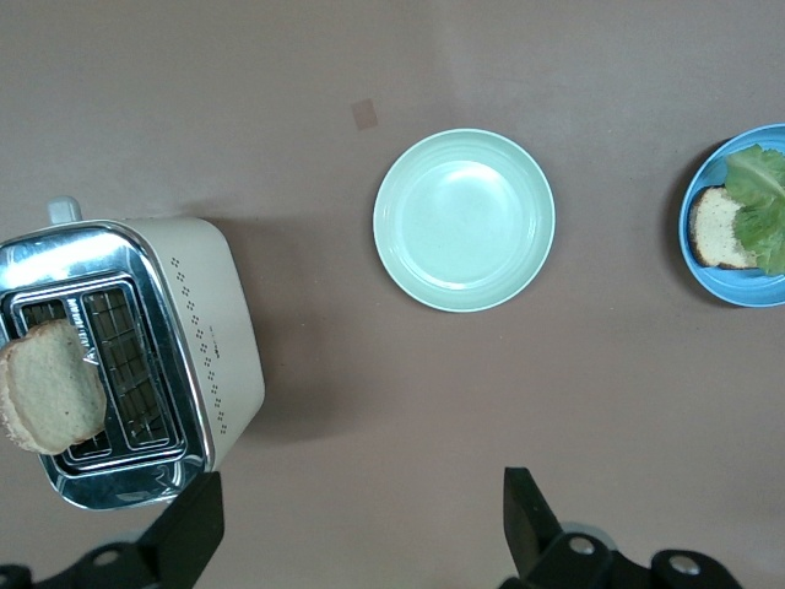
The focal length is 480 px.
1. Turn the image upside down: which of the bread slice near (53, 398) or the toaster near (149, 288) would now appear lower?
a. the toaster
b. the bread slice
a
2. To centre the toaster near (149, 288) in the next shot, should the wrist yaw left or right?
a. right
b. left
b
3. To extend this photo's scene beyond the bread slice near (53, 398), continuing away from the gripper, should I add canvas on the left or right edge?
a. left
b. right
a
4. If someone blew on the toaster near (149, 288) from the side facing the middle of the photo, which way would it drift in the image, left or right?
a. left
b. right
a
